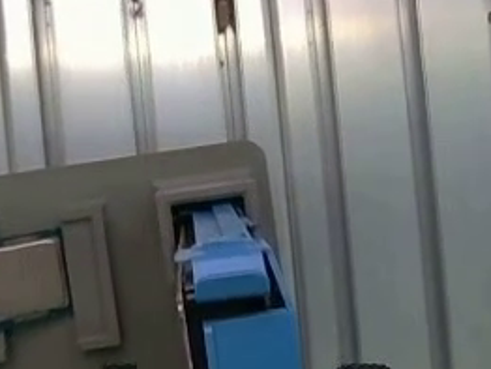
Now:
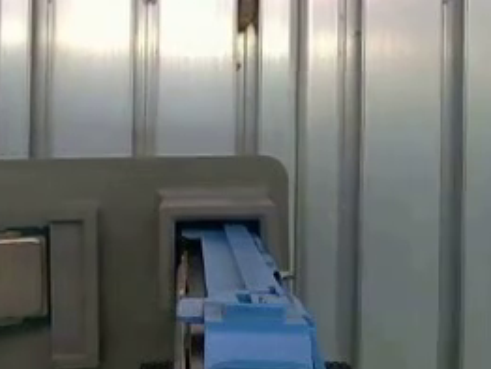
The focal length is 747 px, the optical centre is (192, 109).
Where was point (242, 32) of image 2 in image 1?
[222, 34]
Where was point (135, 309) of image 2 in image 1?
[154, 289]
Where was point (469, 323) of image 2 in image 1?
[450, 268]
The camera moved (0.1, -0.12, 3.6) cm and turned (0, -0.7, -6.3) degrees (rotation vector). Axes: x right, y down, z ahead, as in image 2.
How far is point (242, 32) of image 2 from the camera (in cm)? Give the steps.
Same point in image 1: (222, 34)
Lens distortion: small
Corrected for the turn = (222, 34) rotated by (0, 0.7, 6.3) degrees = (239, 38)
Shift in y = 38 - 32 = 6 px, too small to triangulate
Depth: about 29.5 cm
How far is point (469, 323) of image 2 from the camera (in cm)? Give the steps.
Same point in image 1: (450, 268)
Lens distortion: small
Corrected for the turn = (450, 268) rotated by (0, 0.7, 6.3) degrees = (441, 297)
Shift in x = 441 - 469 = -28 px
Pixels from centre = 441 - 192 = 249 px
Depth = (focal length * move right - pixels from centre * move ahead) / shift = (747 * 0.1 - 249 * 3.6) / (-28) = (74.7 - 896.4) / (-28) = -821.7 / (-28) = 29.3 cm
